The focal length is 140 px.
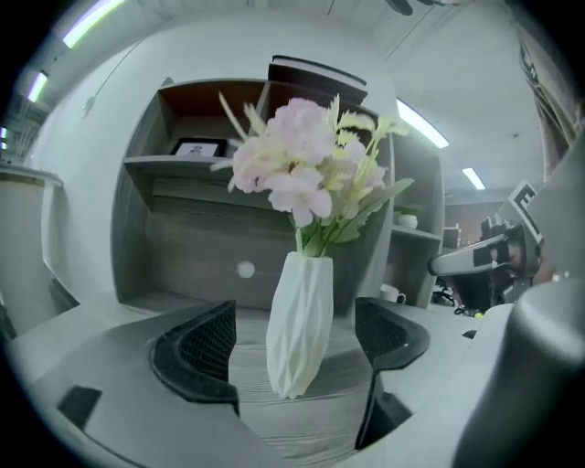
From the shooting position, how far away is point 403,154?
378 mm

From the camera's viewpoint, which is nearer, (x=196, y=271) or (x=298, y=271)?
(x=298, y=271)

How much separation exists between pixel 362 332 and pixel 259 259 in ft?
1.024

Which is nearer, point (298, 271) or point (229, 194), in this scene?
point (298, 271)

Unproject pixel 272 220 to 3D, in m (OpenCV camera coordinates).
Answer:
(-0.056, -0.032, 0.351)

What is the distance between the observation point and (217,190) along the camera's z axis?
1.028ft

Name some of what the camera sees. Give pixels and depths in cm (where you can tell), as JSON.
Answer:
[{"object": "blooms", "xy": [306, 164]}, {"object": "white ribbed vase", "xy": [299, 324], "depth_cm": 11.5}]

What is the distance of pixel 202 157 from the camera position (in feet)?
0.648

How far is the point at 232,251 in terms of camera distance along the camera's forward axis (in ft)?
1.108

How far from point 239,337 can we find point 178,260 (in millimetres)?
259

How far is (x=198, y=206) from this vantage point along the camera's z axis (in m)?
0.312

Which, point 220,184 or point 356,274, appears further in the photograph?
point 356,274

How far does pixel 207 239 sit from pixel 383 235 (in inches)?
16.76

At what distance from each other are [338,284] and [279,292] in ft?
1.025

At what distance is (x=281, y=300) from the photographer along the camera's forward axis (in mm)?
127

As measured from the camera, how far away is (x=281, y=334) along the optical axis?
11.6cm

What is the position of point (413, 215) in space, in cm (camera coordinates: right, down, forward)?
(35.1, -5.3, 33.3)

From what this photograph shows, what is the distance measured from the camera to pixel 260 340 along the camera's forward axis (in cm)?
23.8
